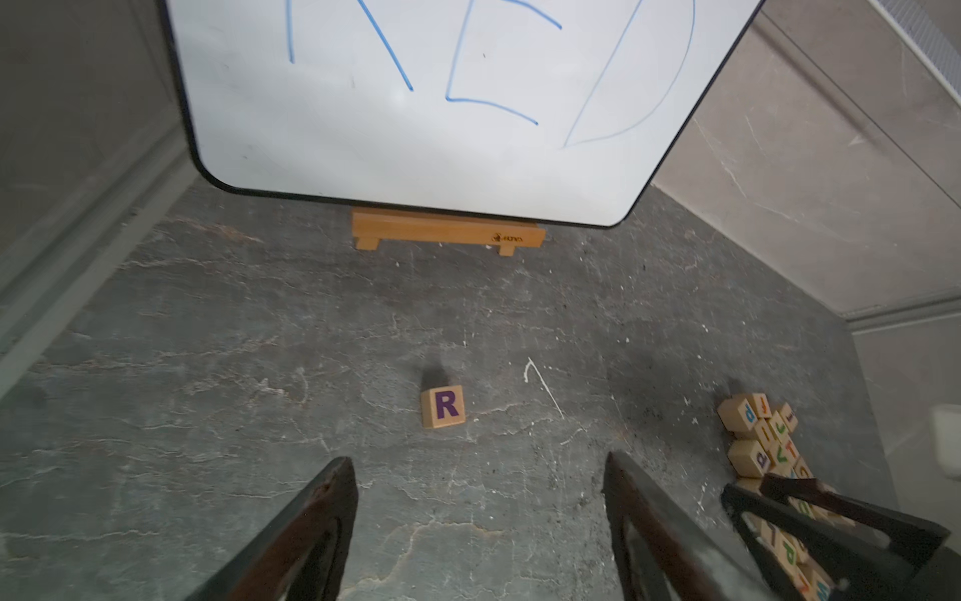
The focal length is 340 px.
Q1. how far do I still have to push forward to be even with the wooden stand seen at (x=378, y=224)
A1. roughly 208 mm

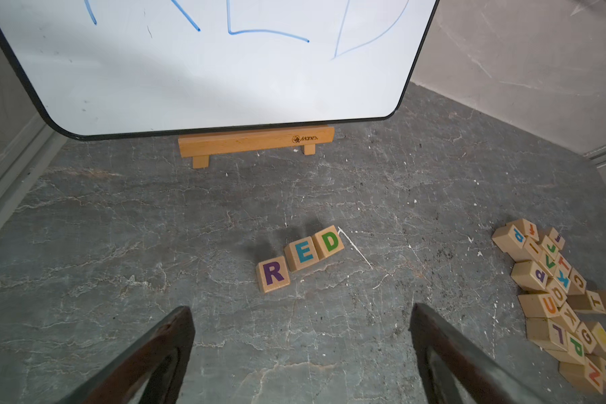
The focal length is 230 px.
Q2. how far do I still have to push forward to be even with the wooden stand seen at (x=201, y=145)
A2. roughly 179 mm

